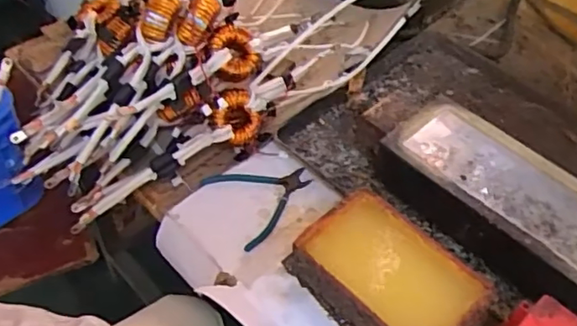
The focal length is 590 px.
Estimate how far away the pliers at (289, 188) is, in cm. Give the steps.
Opposite edges: (199, 185), (312, 180)
Real size parallel to the image plane ≈ 15.4 cm
Size in the image = sqrt((312 - 199)^2 + (185 - 180)^2) = 113 px
Distance from the camera = focal length * real size / size in the image = 590 * 15.4 / 113 = 80.4 cm
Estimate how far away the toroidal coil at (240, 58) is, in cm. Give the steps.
Opposite edges: (233, 24), (233, 82)
Real size parallel to the image plane ≈ 8.3 cm
Size in the image = 82 - 24 = 58 px
Distance from the camera = focal length * real size / size in the image = 590 * 8.3 / 58 = 84.4 cm
